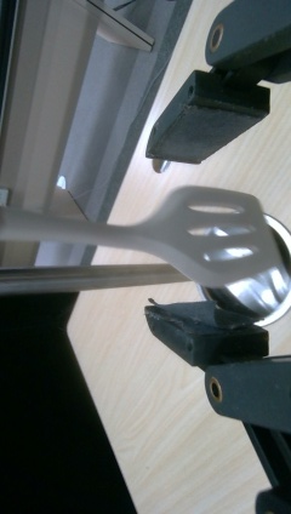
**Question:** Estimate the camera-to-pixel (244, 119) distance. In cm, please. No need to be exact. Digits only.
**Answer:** 8

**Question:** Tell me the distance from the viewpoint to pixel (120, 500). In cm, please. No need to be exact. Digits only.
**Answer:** 79

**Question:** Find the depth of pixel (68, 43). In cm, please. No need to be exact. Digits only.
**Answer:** 130

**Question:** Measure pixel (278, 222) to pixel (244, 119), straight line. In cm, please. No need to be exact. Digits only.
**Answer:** 26

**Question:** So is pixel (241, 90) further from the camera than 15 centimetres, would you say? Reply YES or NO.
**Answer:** NO

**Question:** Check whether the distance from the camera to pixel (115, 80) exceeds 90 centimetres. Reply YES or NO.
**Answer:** YES

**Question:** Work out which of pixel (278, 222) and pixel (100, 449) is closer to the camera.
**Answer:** pixel (278, 222)

